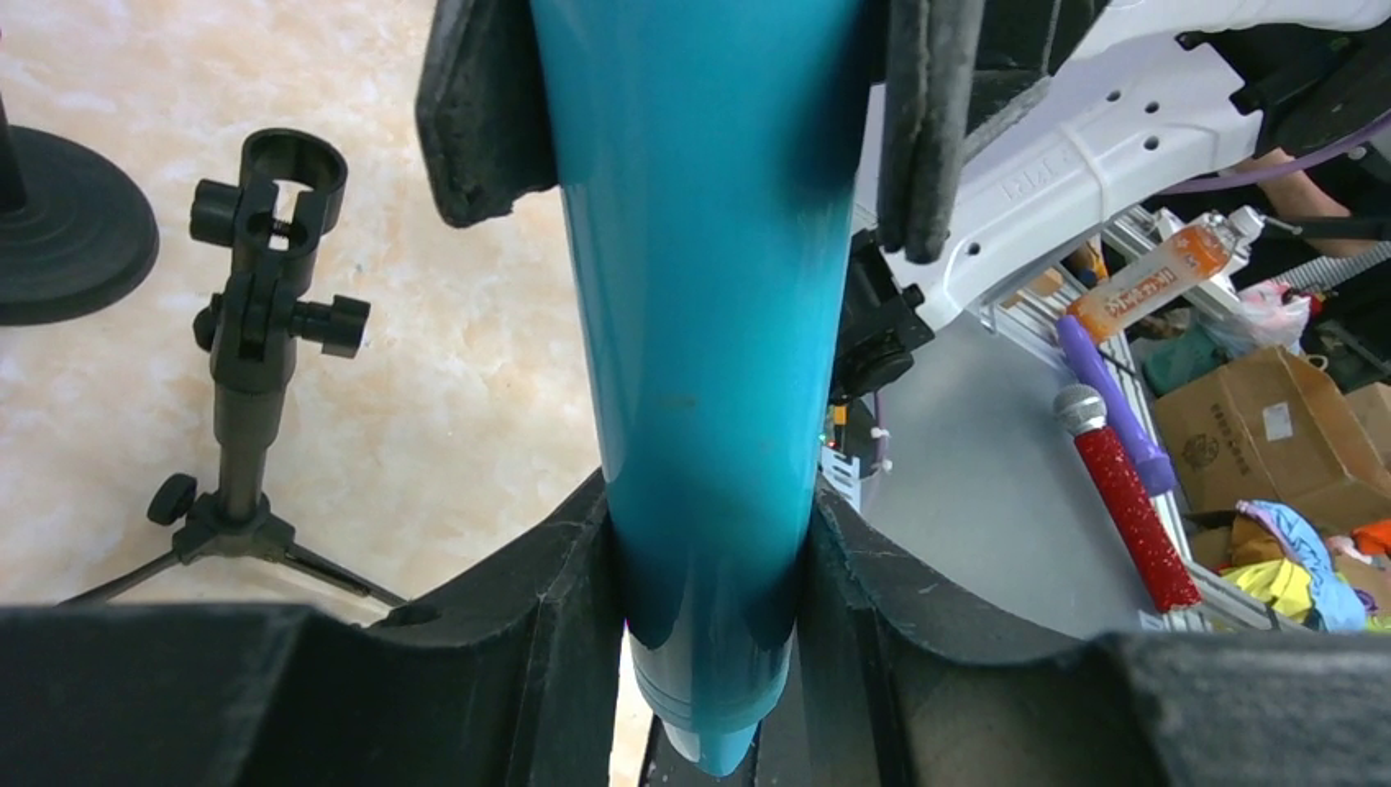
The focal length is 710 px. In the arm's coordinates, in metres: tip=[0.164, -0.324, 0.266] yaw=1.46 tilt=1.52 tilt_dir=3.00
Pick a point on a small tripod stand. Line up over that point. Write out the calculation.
Small tripod stand: at (253, 320)
Where the gripper would land: (444, 720)
Gap right in the picture: about -0.102 m
Gap up in the picture: about 0.052 m
Picture right, in the arm's axes = (cos(yaw), sin(yaw)) = (cos(1.46), sin(1.46)) = (0.111, 0.994)
Picture up, in the arm's axes = (-sin(yaw), cos(yaw)) = (-0.994, 0.111)
Move = gap right * picture right + gap up * picture up = -0.102 * (0.111, 0.994) + 0.052 * (-0.994, 0.111) = (-0.063, -0.096) m
Target = tip + move = (0.164, -0.324) + (-0.063, -0.096) = (0.101, -0.420) m
Distance to move = sqrt((-0.063)^2 + (-0.096)^2) = 0.115 m
Lined up already (within 0.02 m)? 0.115 >= 0.02, so no
